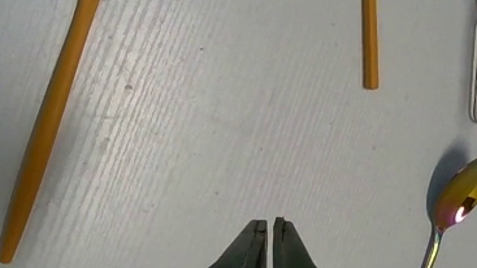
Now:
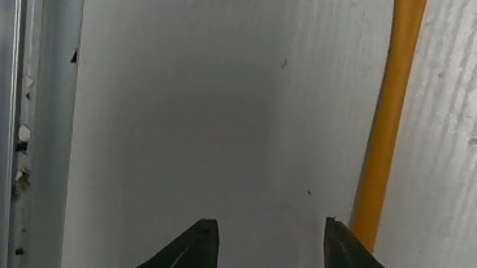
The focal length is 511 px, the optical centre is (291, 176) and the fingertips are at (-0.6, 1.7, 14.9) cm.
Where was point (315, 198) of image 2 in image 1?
[3, 112]
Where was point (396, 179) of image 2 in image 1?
[71, 106]
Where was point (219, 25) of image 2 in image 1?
out of view
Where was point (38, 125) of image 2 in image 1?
out of view
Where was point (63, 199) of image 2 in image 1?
out of view
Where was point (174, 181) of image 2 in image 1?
out of view
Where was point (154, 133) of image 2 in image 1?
out of view
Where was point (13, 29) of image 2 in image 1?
out of view
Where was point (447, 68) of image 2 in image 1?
[115, 33]
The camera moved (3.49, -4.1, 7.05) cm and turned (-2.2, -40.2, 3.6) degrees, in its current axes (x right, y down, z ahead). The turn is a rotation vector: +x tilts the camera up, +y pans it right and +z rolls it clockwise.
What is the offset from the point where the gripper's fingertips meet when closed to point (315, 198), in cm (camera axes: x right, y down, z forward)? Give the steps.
In image 1: (3, 112)
Lens distortion: small
Corrected for the turn = (3, 112) rotated by (2.2, 40.2, -3.6) degrees = (384, 105)
Disparity in y = 105 − 198 = -93 px
Pixels from centre = 105 − 176 = -71 px
Depth = (focal length × move down − pixels from centre × move ahead) / disparity = (511 × (-4.1) − (-71) × 7.05) / (-93) = (-2095.1 − (-500.55)) / (-93) = -1594.55 / (-93) = 17.1 cm
Right of the camera = (x − centre x) × depth / focal length = (315 − 291) × 17.1 / 511 = 0.8 cm
Down from the camera = (y − centre y) × depth / focal length = (198 − 176) × 17.1 / 511 = 0.7 cm
From the fingertips = (right, down, depth) − fingertips = (0.8, 0.7, 17.1) − (-0.6, 1.7, 14.9) = (1.4, -1.0, 2.2) cm
If I closed now, would that point be between the fingertips? no
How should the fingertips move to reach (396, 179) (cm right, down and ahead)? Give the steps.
In image 1: (71, 106)
Lens distortion: small
Corrected for the turn = (71, 106) rotated by (2.2, 40.2, -3.6) degrees = (441, 91)
Disparity in y = 91 − 179 = -88 px
Pixels from centre = 91 − 176 = -85 px
Depth = (focal length × move down − pixels from centre × move ahead) / disparity = (511 × (-4.1) − (-85) × 7.05) / (-88) = (-2095.1 − (-599.25)) / (-88) = -1495.85 / (-88) = 17.0 cm
Right of the camera = (x − centre x) × depth / focal length = (396 − 291) × 17.0 / 511 = 3.5 cm
Down from the camera = (y − centre y) × depth / focal length = (179 − 176) × 17.0 / 511 = 0.1 cm
From the fingertips = (right, down, depth) − fingertips = (3.5, 0.1, 17.0) − (-0.6, 1.7, 14.9) = (4.1, -1.6, 2.1) cm
If I closed now, would that point be between the fingertips? no
